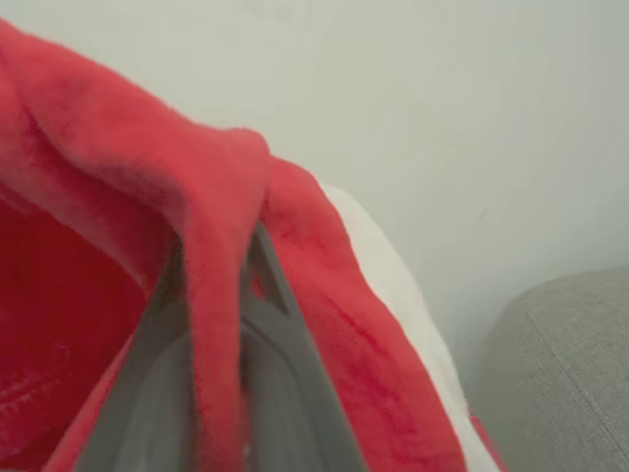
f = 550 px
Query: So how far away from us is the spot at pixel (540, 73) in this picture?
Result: Looks like 55.2 cm.
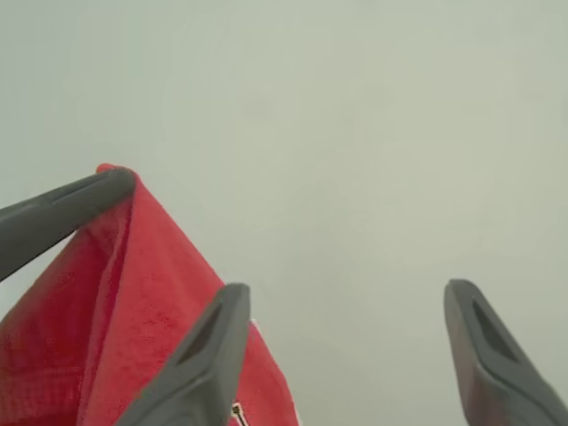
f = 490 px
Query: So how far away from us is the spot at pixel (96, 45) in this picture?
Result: Looks like 75.3 cm.
